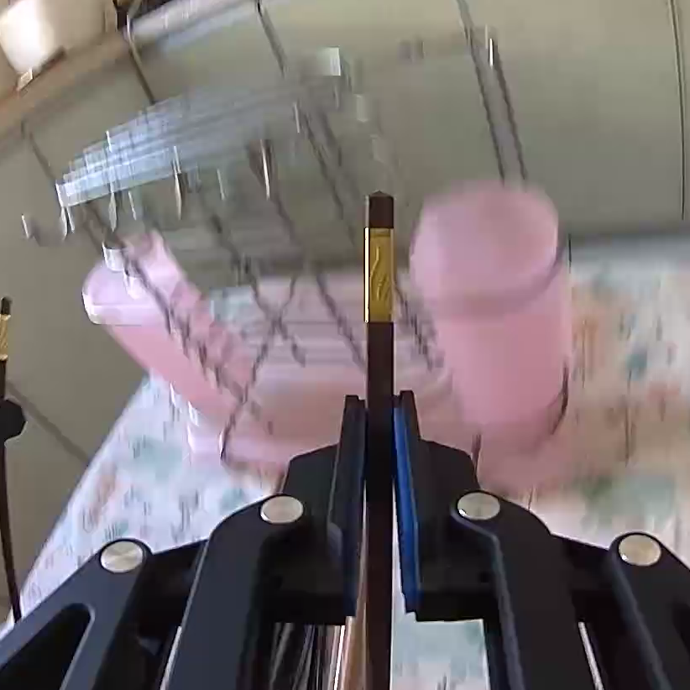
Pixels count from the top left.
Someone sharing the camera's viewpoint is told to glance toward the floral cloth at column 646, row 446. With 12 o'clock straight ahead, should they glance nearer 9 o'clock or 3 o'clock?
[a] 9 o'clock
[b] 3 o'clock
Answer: [b] 3 o'clock
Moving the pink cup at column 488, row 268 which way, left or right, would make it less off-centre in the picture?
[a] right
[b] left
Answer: [b] left
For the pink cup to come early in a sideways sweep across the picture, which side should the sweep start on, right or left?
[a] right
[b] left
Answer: [a] right
